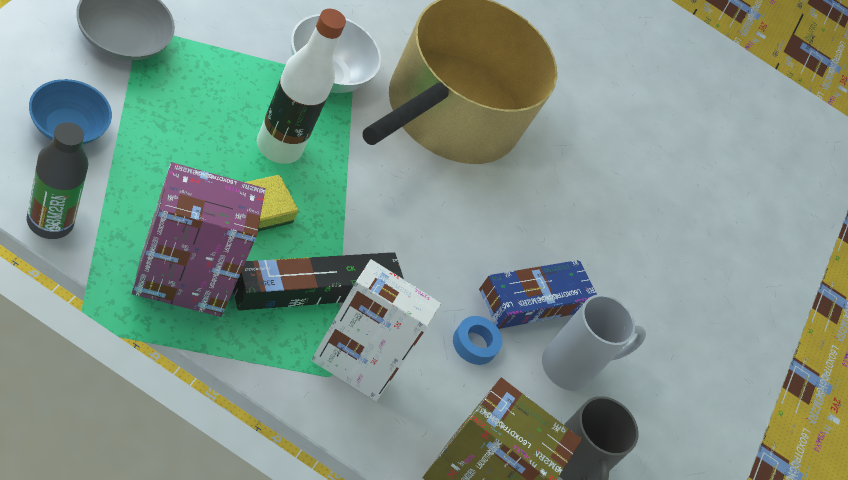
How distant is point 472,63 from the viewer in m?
1.812

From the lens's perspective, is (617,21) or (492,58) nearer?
(492,58)

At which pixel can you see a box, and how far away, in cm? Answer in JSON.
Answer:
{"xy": [304, 280], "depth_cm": 145.5}

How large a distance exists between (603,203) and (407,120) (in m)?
0.356

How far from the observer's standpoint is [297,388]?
1.419 m

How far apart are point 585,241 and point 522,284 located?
166 millimetres

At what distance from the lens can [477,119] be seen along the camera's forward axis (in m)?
1.628

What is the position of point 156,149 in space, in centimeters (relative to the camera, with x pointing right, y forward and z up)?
(-32.1, 153.6, 10.9)

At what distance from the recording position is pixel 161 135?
1.551 metres

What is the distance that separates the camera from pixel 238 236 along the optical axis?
131.4cm

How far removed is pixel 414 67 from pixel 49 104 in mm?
453

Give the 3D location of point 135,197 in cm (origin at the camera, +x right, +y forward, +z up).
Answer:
(-33.5, 148.7, 4.9)

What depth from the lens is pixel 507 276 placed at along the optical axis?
61.88 inches

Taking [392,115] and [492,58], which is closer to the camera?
[392,115]

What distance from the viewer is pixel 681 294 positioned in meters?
1.706

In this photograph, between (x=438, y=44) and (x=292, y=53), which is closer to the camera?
(x=292, y=53)

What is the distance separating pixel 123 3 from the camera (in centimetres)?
163.3

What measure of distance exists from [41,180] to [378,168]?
457 mm
